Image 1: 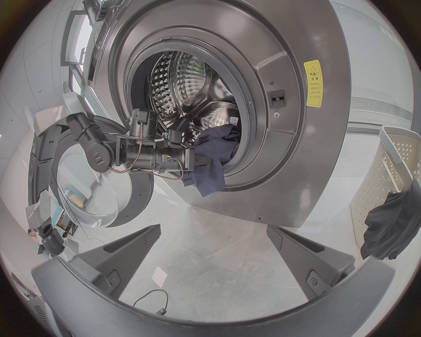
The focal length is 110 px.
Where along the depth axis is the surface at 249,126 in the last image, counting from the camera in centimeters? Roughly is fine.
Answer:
16 centimeters
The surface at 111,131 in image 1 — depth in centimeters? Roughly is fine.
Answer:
26 centimeters
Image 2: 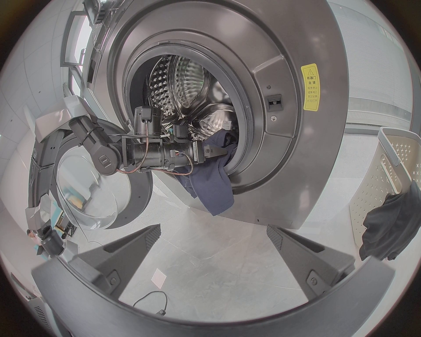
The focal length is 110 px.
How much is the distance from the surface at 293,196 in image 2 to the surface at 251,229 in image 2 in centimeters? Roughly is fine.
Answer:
29 centimeters
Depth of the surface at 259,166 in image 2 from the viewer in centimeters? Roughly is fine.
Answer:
21 centimeters
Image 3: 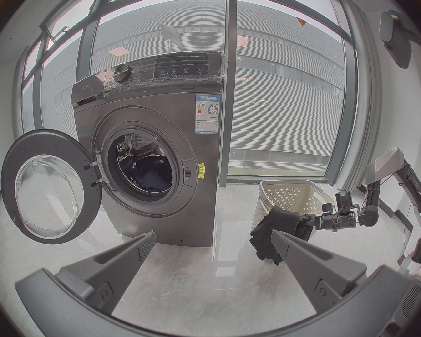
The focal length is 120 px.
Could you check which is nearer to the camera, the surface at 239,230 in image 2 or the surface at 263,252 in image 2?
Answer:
the surface at 263,252 in image 2
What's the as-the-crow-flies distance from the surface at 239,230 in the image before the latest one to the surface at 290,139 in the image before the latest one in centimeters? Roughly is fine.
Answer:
45 centimeters
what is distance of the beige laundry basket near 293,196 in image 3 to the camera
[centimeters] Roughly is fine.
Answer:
66 centimeters
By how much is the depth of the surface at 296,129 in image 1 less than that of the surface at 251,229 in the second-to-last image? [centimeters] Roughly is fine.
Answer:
30 centimeters
